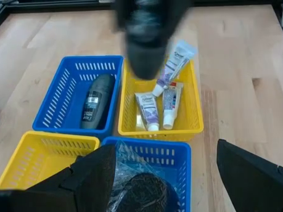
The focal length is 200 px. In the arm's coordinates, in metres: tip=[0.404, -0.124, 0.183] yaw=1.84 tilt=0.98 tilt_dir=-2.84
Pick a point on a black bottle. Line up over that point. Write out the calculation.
Black bottle: pixel (95, 99)
Going straight down, the gripper lands at: (161, 201)
Gap right in the image ≈ -0.099 m
Gap up in the image ≈ 0.160 m
Image right, in the arm's axes = (cos(yaw), sin(yaw)) = (cos(1.84), sin(1.84)) = (-0.266, 0.964)
Image up, in the arm's axes = (-sin(yaw), cos(yaw)) = (-0.964, -0.266)
Move = gap right × image right + gap up × image up = -0.099 × (-0.266, 0.964) + 0.160 × (-0.964, -0.266) = (-0.128, -0.138) m
New position = tip + move = (0.404, -0.124) + (-0.128, -0.138) = (0.276, -0.262) m
Distance to move = √((-0.128)² + (-0.138)²) = 0.188 m
Lined up before moving (within 0.02 m)? 0.188 ≥ 0.02, so no
